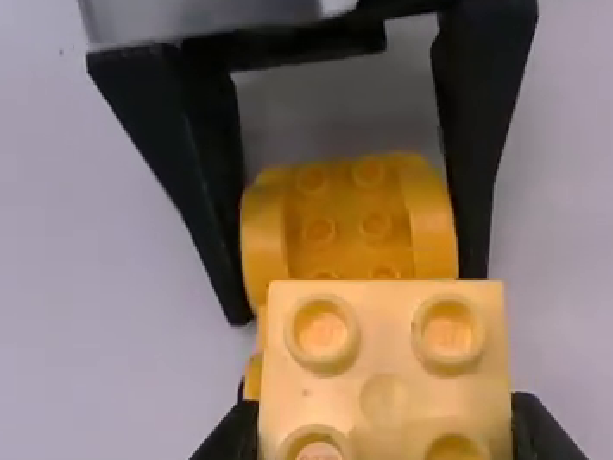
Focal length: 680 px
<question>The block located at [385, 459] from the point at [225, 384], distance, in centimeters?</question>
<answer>About 11.7 cm</answer>
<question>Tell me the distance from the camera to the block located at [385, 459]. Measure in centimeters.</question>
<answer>About 8.2 cm</answer>
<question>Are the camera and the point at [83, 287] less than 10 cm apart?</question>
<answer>No</answer>
